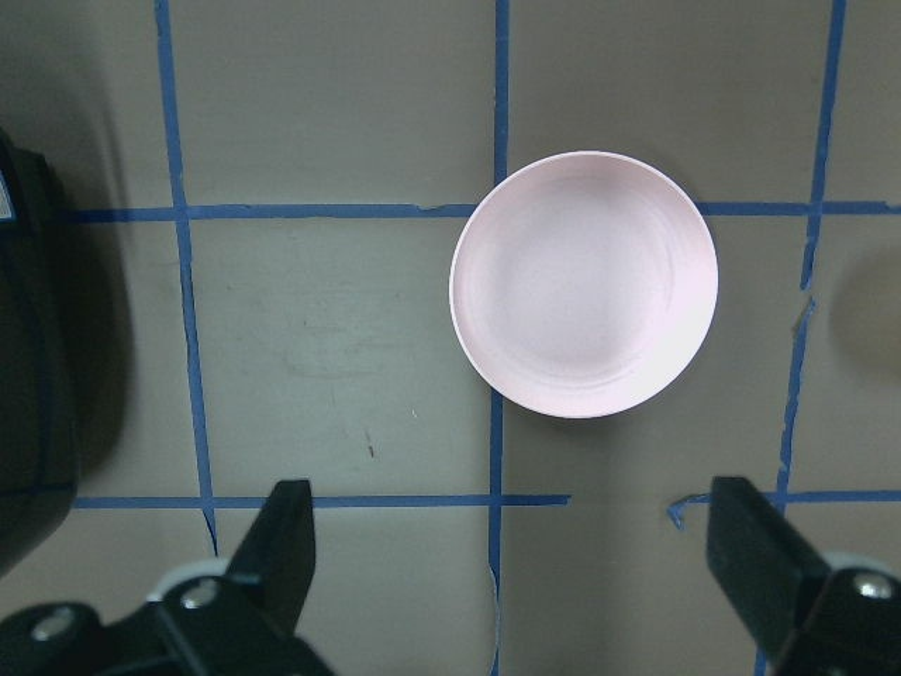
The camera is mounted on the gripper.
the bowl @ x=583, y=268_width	19.5 cm
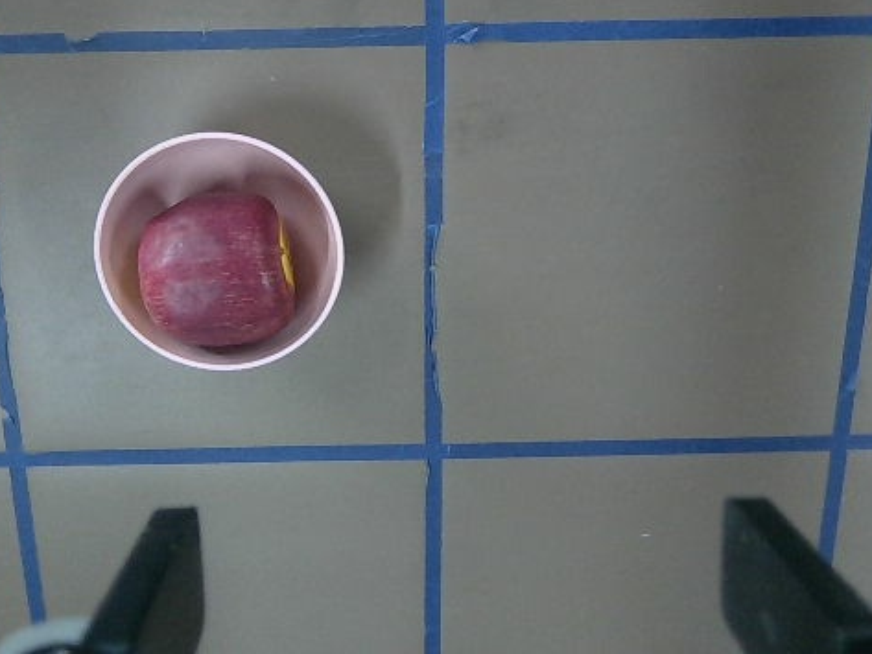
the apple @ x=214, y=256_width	6.9 cm
